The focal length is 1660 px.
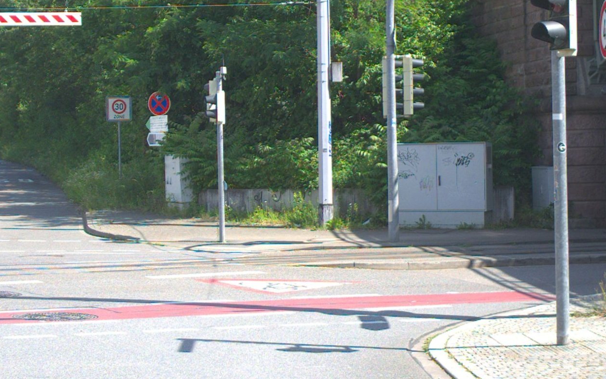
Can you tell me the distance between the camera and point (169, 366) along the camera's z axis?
13.0 metres

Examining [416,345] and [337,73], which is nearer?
[416,345]

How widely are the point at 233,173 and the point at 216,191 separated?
85 centimetres

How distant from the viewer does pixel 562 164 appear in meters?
35.3

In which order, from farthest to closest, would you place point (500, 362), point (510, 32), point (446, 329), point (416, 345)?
point (510, 32)
point (446, 329)
point (416, 345)
point (500, 362)

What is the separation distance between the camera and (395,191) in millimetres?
34828

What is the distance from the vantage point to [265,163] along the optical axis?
36.8 m

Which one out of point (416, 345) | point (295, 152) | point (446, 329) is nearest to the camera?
point (416, 345)

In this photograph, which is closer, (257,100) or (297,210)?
(297,210)

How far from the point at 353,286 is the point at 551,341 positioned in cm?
605

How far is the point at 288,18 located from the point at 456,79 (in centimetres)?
458

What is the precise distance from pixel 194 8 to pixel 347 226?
8.68 meters

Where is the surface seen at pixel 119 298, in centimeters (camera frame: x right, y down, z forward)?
(-204, 120, 1840)

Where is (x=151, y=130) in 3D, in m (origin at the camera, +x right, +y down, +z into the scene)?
(-4.12, -1.60, 45.12)

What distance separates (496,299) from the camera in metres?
19.4

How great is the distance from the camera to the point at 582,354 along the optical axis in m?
13.5

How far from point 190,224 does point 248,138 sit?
112 inches

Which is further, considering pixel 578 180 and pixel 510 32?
pixel 510 32

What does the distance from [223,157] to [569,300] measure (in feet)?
60.3

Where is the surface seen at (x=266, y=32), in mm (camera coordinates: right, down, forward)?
(-824, -3512, 37235)

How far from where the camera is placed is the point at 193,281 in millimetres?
20429

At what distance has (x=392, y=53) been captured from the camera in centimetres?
3675

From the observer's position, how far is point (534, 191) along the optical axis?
114 ft
